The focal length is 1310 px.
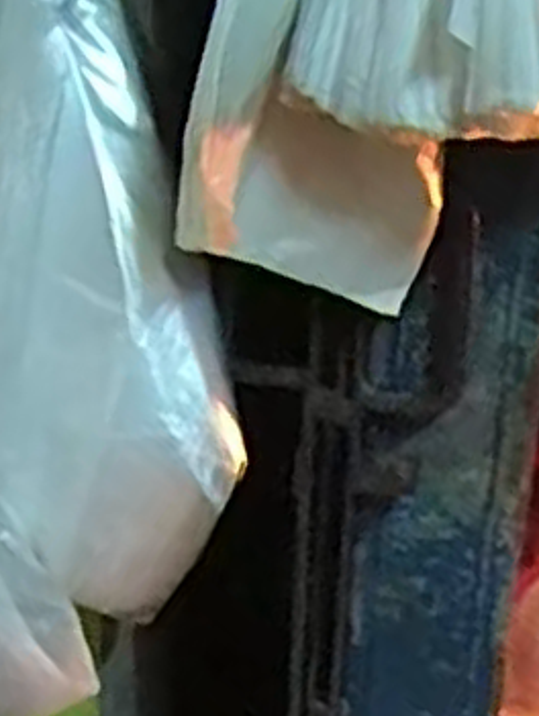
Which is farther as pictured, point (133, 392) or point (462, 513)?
point (462, 513)

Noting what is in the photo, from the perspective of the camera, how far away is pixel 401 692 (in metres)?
0.823

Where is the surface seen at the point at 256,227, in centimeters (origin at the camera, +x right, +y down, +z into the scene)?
(-0.7, -6.7, 67.7)

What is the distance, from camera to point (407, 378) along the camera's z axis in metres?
0.761

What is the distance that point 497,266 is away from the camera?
28.87 inches

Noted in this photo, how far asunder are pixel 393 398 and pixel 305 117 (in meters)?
0.191

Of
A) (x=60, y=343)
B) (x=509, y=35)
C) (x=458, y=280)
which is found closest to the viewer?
(x=509, y=35)

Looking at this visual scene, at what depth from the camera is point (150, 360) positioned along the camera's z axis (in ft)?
2.224

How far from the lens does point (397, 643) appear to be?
812 millimetres

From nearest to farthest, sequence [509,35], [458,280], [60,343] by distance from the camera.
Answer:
[509,35] → [60,343] → [458,280]

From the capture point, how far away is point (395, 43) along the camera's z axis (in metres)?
0.591

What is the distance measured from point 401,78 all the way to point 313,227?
11.3 cm

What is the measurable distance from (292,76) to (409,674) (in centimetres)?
39.6

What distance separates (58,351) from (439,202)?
215 millimetres

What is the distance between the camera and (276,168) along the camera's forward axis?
0.664 m

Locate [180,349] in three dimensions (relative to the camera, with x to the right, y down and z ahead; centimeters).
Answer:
(-4.6, -0.4, 68.1)

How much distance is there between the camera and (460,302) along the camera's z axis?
2.433 feet

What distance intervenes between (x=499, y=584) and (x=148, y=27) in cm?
41.6

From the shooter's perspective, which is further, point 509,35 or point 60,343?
point 60,343

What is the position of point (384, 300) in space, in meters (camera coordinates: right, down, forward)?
(0.061, -0.031, 0.710)

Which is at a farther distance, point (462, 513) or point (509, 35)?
point (462, 513)

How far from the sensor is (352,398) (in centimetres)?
74.8

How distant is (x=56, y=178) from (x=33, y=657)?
24.3cm
